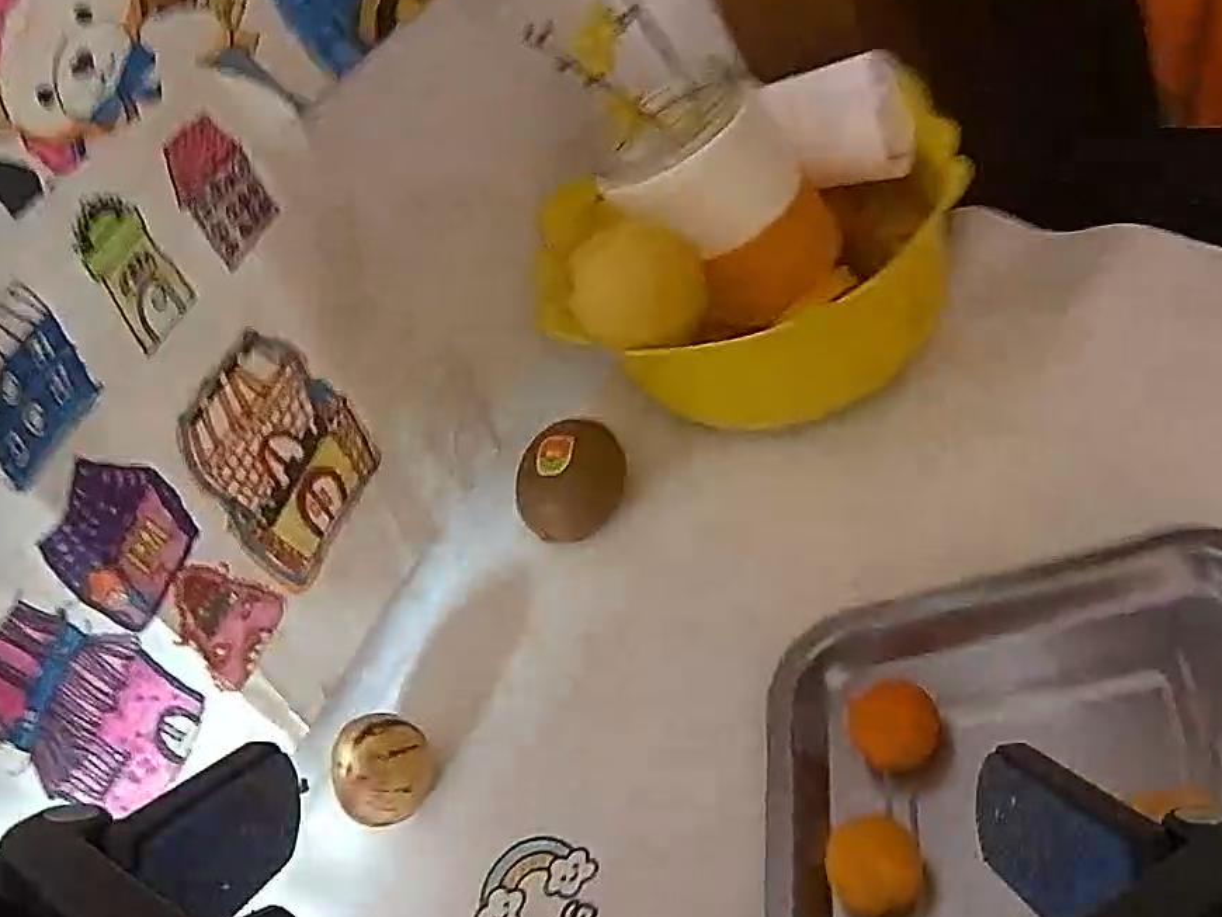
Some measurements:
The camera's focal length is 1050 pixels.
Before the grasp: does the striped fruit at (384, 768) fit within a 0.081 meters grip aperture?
yes
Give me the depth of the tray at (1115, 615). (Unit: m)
0.372 meters
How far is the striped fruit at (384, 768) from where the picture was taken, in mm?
432 millimeters
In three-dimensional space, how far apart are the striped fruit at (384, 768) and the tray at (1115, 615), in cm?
30.6 centimeters
